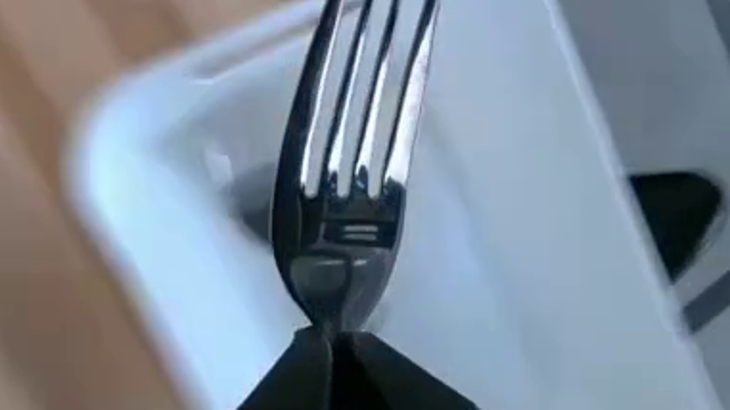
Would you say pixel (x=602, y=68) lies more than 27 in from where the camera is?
Yes.
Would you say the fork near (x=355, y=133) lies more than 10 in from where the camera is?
No.
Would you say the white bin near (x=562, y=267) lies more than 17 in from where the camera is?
No.
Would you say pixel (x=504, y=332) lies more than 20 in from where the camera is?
No.
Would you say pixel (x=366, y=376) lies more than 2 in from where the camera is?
Yes.
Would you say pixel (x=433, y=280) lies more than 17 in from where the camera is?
No.
